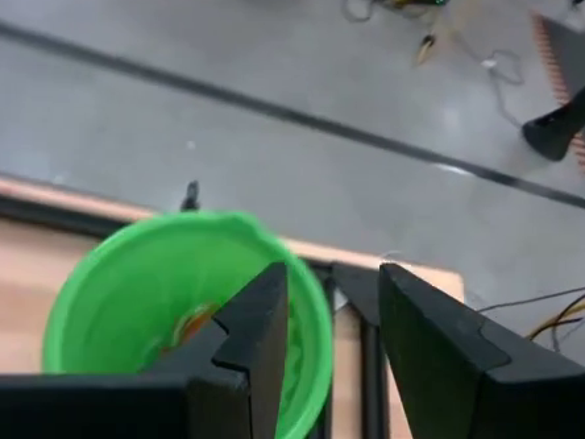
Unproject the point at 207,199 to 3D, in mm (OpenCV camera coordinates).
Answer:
(-281, -66, 1433)

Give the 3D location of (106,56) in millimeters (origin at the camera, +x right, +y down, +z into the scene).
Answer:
(-703, -617, 1621)

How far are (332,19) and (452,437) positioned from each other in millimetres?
2339

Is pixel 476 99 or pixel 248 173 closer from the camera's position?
pixel 248 173

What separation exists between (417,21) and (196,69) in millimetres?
1351

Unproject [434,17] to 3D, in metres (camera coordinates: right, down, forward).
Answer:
(0.817, -1.164, 2.432)

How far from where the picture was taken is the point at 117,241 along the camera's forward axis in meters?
0.27

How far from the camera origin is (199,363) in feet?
0.20

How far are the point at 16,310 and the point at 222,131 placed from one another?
130.7 cm

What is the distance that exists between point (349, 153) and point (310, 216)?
0.37 metres

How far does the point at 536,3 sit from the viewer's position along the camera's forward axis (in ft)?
9.57

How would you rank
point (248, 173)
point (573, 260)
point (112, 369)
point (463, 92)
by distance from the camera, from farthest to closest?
point (463, 92) > point (573, 260) > point (248, 173) > point (112, 369)

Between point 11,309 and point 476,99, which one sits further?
point 476,99

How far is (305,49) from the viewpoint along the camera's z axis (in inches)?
77.75

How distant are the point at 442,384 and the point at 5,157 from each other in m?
1.54

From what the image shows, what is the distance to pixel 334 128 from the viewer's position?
177.0 centimetres

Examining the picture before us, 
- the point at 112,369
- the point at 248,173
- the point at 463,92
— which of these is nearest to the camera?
the point at 112,369

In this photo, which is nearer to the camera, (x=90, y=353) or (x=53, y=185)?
(x=90, y=353)

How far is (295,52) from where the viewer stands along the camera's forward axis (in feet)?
6.39

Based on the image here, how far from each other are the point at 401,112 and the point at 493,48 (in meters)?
1.00

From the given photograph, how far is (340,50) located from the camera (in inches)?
80.37

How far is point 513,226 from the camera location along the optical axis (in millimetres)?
1796

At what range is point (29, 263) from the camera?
378mm
